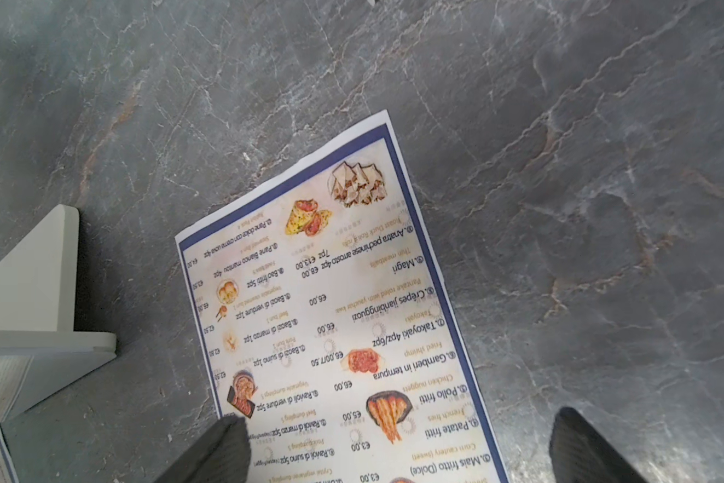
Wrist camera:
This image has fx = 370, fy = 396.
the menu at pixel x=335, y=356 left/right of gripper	left
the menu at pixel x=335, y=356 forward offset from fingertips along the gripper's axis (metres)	0.067
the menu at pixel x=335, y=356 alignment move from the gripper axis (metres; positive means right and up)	[-0.029, -0.035]
